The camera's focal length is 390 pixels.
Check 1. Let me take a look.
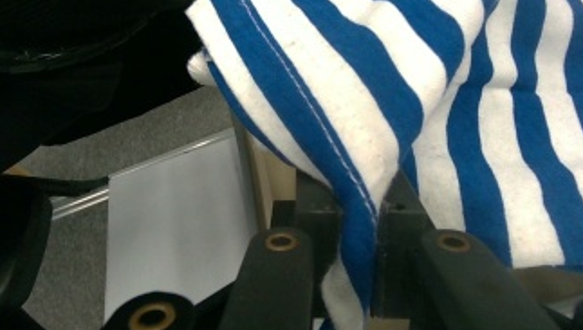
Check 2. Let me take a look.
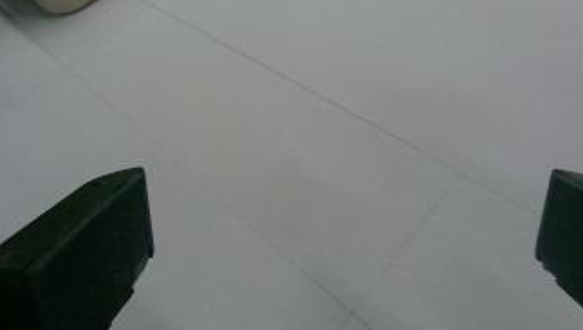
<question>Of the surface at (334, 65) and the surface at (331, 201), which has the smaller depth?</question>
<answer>The surface at (331, 201).</answer>
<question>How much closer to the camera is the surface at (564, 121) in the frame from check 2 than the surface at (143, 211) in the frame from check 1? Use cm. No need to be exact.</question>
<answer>9 cm.</answer>
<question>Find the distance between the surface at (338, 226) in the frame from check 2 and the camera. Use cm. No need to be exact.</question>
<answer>21 cm.</answer>
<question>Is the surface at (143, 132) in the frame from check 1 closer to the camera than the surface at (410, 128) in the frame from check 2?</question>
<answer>No.</answer>
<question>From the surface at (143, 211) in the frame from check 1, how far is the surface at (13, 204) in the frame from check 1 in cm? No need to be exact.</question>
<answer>8 cm.</answer>
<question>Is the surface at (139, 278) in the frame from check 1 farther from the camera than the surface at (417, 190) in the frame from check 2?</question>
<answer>Yes.</answer>
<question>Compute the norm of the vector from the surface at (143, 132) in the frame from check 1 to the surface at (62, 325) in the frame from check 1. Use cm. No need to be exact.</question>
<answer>62 cm.</answer>
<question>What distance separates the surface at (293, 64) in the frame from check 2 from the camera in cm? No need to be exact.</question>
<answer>28 cm.</answer>
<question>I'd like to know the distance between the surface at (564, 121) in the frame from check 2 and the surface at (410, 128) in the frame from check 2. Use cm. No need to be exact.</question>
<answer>8 cm.</answer>
